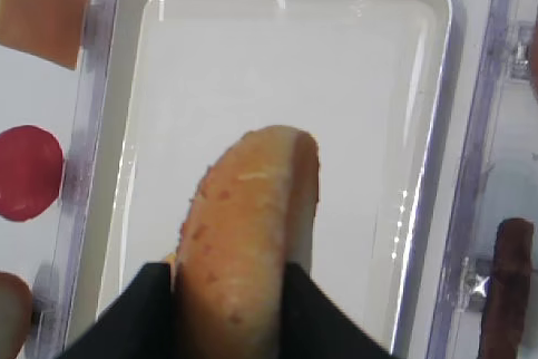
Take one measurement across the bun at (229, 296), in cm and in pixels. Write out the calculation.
True size ≈ 2.2 cm
Endpoints: (175, 290), (280, 302)
Size in the image = √((280 − 175)² + (302 − 290)²) = 106 px
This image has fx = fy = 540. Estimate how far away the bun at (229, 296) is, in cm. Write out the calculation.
Distance from the camera = focal length × true size ÷ size in the image = 540 × 2.2 ÷ 106 = 11.2 cm
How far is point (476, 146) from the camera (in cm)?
34.9
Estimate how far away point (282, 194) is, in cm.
11.2
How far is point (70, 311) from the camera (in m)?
0.460
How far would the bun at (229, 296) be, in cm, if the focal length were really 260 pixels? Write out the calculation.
Distance from the camera = focal length × true size ÷ size in the image = 260 × 2.2 ÷ 106 = 5.4 cm
